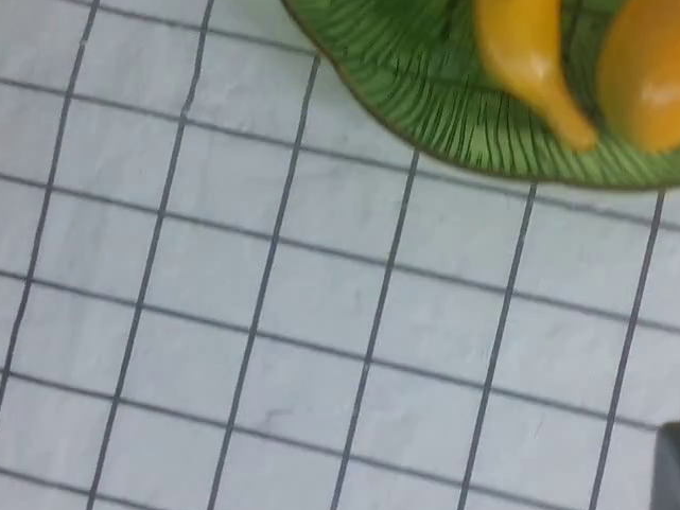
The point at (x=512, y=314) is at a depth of 14.6 in.
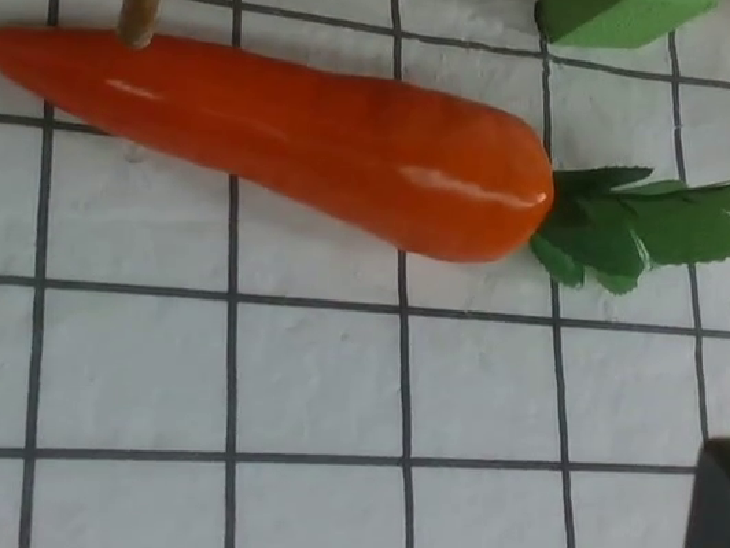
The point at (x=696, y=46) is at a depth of 16.5 in.
